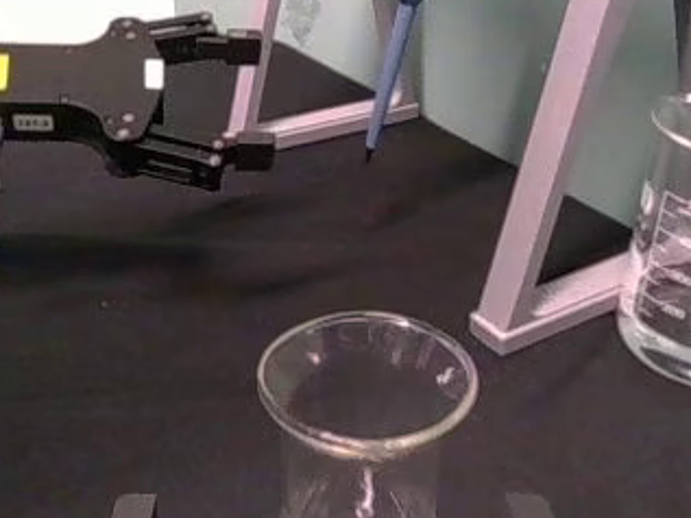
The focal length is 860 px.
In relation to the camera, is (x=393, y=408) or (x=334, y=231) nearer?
(x=393, y=408)

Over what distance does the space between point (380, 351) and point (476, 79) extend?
18.92 inches

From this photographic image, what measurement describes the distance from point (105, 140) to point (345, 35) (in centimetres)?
44.4

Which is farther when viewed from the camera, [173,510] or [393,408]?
[173,510]

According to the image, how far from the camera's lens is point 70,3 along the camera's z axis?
1.066 meters

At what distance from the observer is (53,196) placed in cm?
56.9

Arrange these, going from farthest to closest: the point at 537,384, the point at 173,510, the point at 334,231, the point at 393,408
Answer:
1. the point at 334,231
2. the point at 537,384
3. the point at 173,510
4. the point at 393,408

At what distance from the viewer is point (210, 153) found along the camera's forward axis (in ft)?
1.255

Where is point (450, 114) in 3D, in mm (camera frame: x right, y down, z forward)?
(81, -114, 680)

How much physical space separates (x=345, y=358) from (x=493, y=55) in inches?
18.46

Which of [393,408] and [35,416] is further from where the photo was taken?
[35,416]

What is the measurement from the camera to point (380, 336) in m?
0.194

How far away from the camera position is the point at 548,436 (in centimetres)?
37.9

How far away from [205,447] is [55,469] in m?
0.063

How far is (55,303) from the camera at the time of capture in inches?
18.07

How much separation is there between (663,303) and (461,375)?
251 mm

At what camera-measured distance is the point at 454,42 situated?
653 mm

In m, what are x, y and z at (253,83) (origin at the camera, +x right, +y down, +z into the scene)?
(-0.064, -0.122, 0.595)

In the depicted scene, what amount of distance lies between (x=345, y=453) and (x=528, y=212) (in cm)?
26.5

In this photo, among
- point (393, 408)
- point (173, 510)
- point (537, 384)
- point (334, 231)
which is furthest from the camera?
point (334, 231)

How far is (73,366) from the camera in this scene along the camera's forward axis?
0.412 meters

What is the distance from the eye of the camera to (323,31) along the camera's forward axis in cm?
81.7

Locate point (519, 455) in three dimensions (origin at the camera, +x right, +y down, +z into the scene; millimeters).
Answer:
(73, 83, 368)
